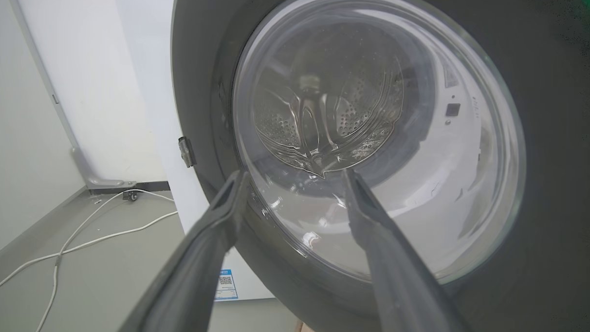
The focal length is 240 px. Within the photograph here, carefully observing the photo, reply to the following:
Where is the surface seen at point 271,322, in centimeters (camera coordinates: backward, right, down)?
(-56.9, -5.5, 37.0)

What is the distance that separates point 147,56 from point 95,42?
29.64 inches

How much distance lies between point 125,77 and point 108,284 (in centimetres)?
70.5

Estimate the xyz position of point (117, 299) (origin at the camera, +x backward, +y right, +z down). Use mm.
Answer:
(-647, -483, 363)

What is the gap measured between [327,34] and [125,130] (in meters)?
0.974

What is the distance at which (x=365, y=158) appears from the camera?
472 millimetres

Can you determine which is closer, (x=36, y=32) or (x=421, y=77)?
(x=421, y=77)

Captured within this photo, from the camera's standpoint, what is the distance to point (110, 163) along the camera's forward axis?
1048mm

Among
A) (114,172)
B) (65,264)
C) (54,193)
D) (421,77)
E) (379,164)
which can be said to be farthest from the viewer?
(114,172)

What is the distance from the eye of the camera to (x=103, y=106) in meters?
0.930

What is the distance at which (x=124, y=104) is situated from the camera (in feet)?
3.052

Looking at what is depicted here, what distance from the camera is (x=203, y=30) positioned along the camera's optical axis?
28.7 cm

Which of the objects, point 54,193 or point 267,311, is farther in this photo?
point 54,193

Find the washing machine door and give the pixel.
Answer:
(549,189)

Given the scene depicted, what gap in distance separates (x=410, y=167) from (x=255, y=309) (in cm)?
49.8

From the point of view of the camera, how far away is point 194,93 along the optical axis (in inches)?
12.84

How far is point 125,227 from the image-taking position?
90.7 centimetres

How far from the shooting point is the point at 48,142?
882mm
